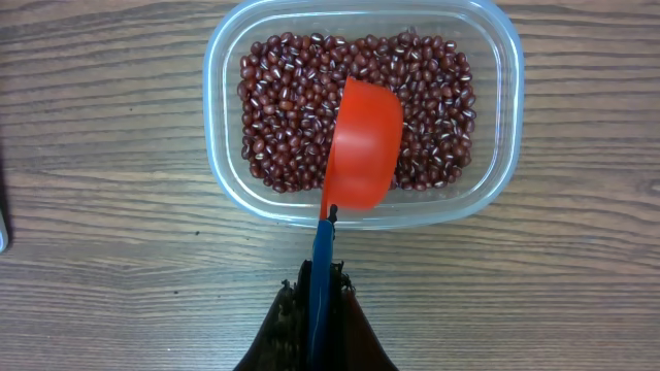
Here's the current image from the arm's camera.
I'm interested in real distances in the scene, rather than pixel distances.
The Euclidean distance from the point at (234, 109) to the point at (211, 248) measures 11.8 centimeters.
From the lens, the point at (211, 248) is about 25.2 centimeters away.
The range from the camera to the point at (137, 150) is 24.3 centimeters.
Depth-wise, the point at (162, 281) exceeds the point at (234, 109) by 7.2 centimeters.
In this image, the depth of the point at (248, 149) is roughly 19.6 centimeters.
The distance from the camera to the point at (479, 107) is 20.0 centimeters.
